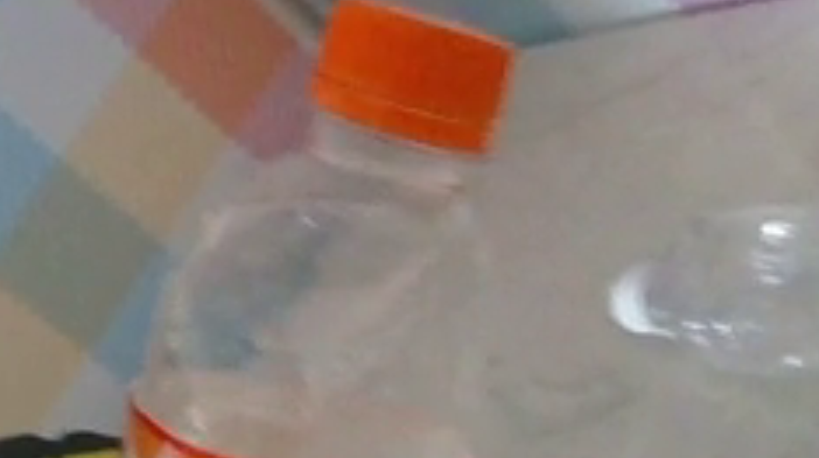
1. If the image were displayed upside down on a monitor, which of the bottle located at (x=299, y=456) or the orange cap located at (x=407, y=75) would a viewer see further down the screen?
the orange cap
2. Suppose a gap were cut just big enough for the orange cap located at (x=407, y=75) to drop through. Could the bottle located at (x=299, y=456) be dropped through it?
no
